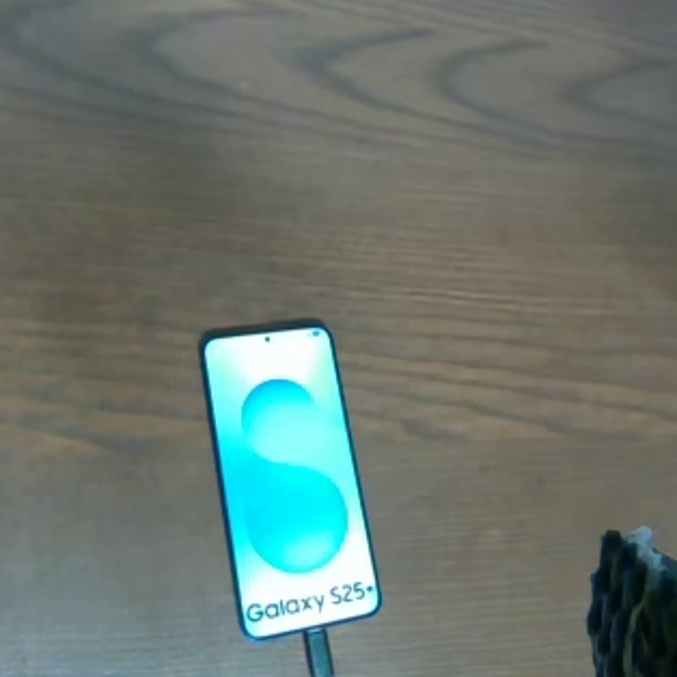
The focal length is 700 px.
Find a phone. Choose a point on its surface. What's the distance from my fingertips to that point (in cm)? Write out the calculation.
Where the fingertips would meet: at (270, 580), depth ≈ 9.5 cm
Phone: at (302, 559), depth ≈ 35.9 cm
Forward = object depth - fingertip depth = 35.9 - 9.5 = 26.4 cm
Right of the fingertips ≈ 1.4 cm
Down from the fingertips ≈ 8.3 cm
Total distance = √(forward² + right² + down²) = √(26.4² + 1.4² + 8.3²) = 27.7 cm
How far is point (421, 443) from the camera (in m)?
0.401
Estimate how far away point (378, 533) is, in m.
0.380
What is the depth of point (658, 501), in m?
0.426
